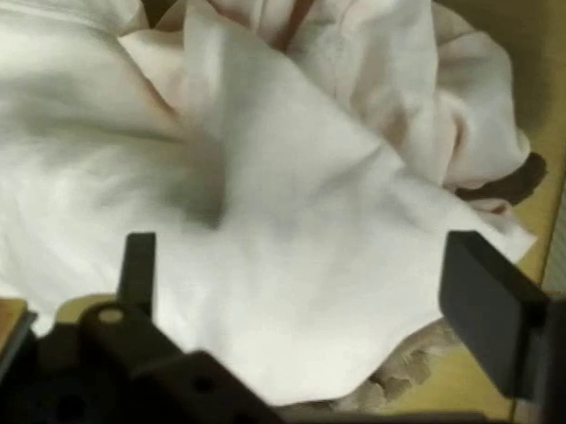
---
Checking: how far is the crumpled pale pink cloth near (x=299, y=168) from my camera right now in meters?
It's about 0.214m away.
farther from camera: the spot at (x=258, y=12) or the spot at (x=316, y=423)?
The spot at (x=258, y=12) is further.
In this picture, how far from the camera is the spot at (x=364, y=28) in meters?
It's 0.232m away.
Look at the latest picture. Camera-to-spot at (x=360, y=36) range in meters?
0.233m or so.
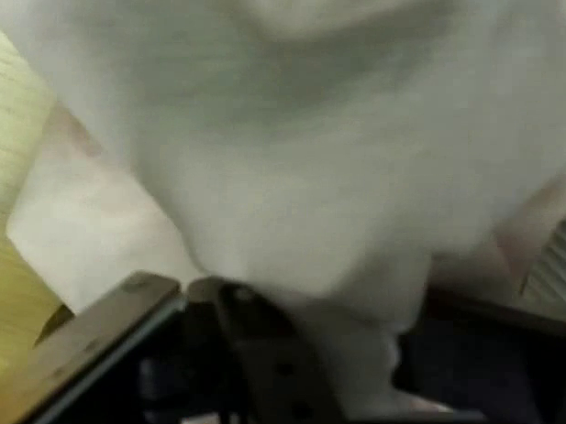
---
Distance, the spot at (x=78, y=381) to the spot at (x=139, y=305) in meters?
That's roughly 0.024m.
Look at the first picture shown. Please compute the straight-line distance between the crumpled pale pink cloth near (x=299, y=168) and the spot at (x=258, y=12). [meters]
approx 0.063m
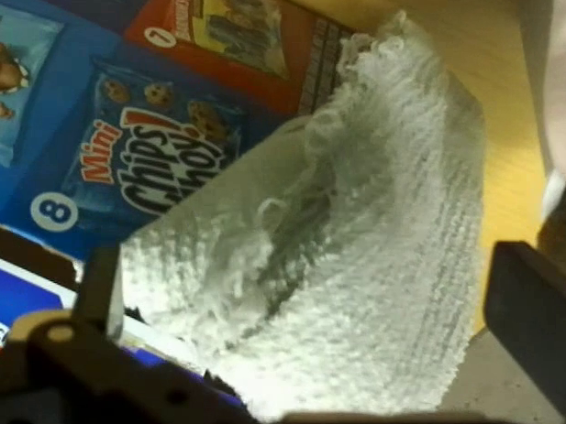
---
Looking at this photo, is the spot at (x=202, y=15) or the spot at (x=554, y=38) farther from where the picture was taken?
the spot at (x=202, y=15)
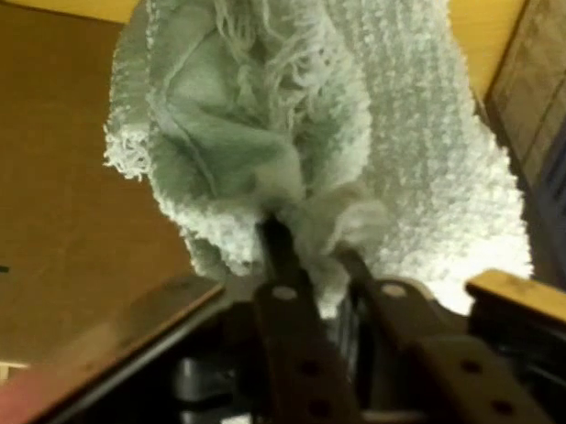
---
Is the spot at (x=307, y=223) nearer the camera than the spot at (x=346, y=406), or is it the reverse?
The spot at (x=346, y=406) is nearer the lens.
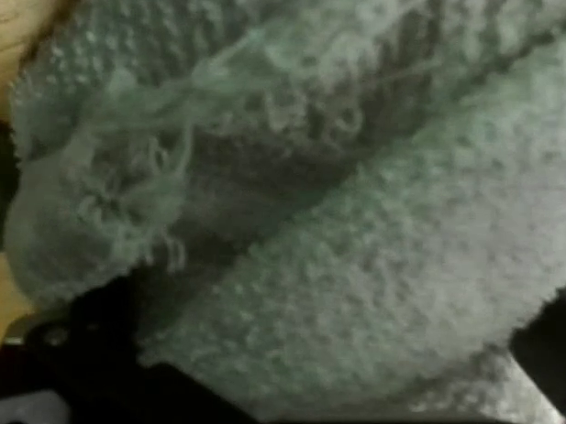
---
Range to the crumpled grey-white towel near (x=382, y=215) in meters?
The camera is 0.106m from the crumpled grey-white towel near (x=382, y=215).
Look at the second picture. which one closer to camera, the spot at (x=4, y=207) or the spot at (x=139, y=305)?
The spot at (x=139, y=305) is nearer.
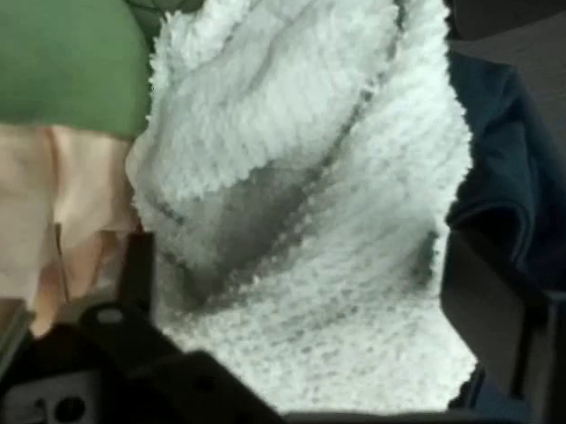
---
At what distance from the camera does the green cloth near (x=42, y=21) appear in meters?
That's 0.144m.
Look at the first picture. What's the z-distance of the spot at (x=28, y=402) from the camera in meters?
0.101m from the camera.
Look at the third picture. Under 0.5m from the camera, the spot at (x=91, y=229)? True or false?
True.
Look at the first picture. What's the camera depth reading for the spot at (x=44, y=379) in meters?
Around 0.103m.
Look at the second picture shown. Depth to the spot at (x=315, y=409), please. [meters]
Somewhere near 0.088m.
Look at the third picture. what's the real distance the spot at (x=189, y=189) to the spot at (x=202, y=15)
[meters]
Straight line: 0.120m.
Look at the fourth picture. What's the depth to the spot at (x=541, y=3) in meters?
0.450m.
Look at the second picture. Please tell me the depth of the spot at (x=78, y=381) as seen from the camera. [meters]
I'd say 0.097m.
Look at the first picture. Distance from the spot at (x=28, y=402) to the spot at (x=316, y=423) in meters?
It comes to 0.044m.
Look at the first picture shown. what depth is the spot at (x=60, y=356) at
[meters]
The spot at (x=60, y=356) sits about 0.107m away.
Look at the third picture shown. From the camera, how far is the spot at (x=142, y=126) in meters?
The camera is 0.233m from the spot at (x=142, y=126).
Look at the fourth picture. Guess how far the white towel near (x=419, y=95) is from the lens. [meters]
Roughly 0.179m from the viewpoint.
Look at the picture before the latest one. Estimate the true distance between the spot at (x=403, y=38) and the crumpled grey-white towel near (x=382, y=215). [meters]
Roughly 0.027m.
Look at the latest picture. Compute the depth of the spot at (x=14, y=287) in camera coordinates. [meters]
That's 0.154m.
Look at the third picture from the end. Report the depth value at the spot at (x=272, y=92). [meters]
Around 0.170m.
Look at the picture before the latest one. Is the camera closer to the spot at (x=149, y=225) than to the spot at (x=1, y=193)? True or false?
True.
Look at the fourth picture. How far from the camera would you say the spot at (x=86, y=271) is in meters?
Depth: 0.329m.
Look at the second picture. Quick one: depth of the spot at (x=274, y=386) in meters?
About 0.093m from the camera.
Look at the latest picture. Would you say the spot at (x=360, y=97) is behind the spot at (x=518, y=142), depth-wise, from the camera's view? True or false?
False.
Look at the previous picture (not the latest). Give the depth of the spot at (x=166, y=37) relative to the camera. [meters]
Approximately 0.110m.
